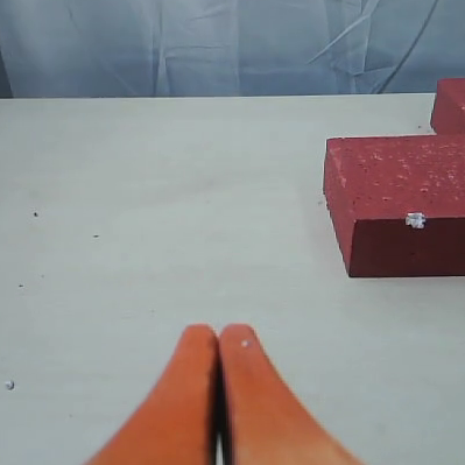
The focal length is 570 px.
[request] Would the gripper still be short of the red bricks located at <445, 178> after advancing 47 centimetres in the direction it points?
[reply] no
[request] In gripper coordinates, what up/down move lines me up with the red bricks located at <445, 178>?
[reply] 4.6 centimetres down
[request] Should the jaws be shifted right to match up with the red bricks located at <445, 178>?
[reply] yes
